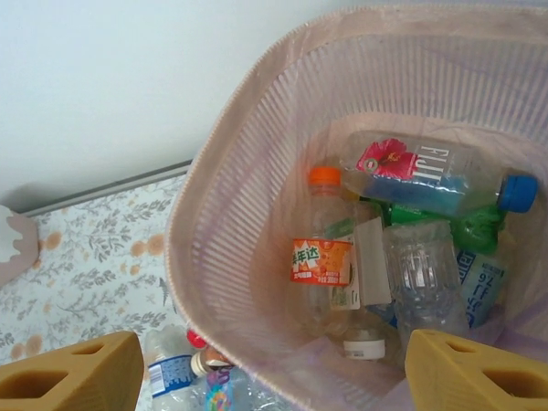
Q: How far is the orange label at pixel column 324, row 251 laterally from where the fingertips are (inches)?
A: Right: 1.8 inches
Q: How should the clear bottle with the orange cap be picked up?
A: Grip it gently around the body so the thin plastic doesn't crush.
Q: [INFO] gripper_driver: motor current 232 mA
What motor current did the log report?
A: 232 mA
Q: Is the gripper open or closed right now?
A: Open, jaws apart
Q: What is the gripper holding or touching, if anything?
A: Nothing between the jaws
